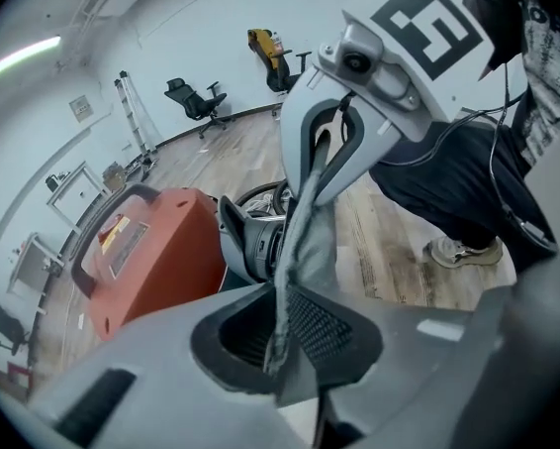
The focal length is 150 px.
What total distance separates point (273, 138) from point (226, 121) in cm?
167.7

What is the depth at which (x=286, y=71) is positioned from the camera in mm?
1314

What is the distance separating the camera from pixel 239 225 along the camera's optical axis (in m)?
0.15

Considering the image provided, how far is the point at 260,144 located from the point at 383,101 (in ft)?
4.50

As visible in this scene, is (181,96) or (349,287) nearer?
(349,287)

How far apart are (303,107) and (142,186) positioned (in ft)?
0.65

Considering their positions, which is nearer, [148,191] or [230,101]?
[148,191]

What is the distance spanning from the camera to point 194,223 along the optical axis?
12.3 centimetres

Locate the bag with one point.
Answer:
(302, 257)

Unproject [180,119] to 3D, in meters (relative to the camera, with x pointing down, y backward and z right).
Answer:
(-2.143, -2.305, -2.072)

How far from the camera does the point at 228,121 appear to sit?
2245 mm

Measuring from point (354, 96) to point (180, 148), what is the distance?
284.3 centimetres

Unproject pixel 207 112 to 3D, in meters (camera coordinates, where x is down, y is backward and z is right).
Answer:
(-1.767, -1.856, -1.163)

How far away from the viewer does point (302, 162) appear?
123 mm

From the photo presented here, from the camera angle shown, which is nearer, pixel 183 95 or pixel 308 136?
pixel 308 136

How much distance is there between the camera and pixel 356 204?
2.052ft

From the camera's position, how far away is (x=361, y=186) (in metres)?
0.67

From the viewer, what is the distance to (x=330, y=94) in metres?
0.09
